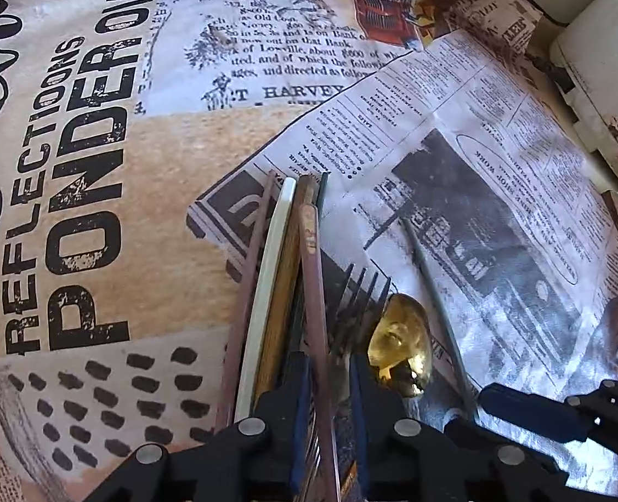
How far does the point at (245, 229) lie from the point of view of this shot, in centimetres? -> about 14.7 centimetres
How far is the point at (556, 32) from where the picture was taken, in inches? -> about 10.6 inches
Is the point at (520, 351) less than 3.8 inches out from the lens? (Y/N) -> N
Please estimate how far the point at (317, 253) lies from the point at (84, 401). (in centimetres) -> about 11.9 centimetres
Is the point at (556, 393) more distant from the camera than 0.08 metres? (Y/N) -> Y
